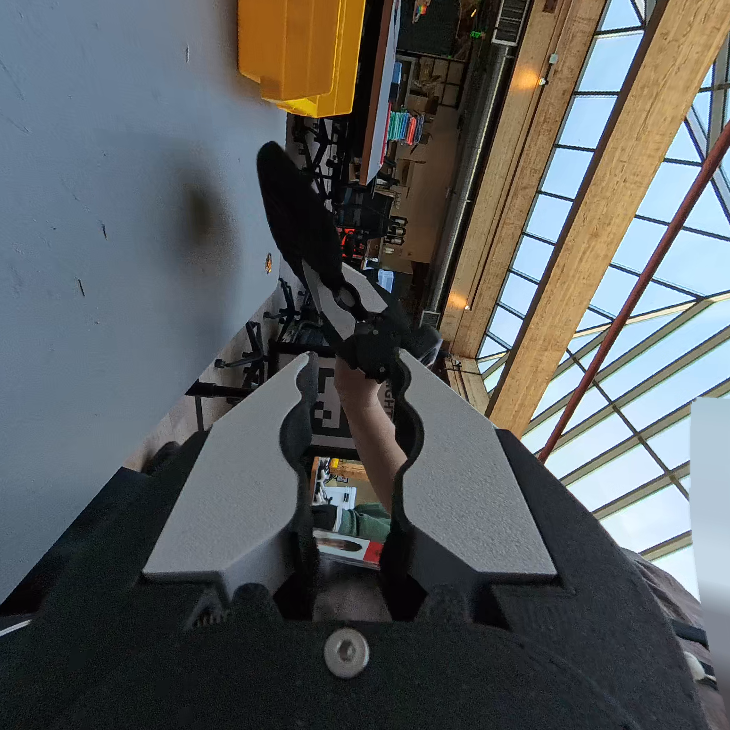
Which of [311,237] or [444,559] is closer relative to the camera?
[444,559]

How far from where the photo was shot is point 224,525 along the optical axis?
6.9 cm

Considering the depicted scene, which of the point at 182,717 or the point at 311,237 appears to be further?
the point at 311,237

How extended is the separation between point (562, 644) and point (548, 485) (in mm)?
32

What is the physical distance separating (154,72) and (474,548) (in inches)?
14.29

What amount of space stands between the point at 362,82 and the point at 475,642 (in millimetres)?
1856

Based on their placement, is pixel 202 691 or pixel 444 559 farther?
pixel 444 559

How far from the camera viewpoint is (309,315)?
3.539 meters

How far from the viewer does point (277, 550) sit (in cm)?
6.7

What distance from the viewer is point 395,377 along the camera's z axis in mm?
125

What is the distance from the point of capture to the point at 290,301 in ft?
12.227

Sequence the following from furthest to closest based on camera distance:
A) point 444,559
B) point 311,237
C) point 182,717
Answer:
point 311,237 > point 444,559 > point 182,717

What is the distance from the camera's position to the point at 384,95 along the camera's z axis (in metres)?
1.683

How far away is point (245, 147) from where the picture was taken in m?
0.475

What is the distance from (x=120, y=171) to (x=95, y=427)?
177 mm

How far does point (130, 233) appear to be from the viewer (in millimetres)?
278

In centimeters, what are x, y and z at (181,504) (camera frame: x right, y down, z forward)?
(-3.7, 2.8, 7.3)

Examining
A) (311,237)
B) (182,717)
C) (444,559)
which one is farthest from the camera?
(311,237)

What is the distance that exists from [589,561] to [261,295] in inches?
24.99

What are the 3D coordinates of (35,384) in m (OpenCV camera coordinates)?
(-0.188, 0.012, 0.211)

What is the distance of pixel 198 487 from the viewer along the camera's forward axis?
0.252 ft

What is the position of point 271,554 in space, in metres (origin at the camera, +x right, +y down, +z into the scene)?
(-0.017, 0.035, 0.066)

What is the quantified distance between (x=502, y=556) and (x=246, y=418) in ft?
0.219
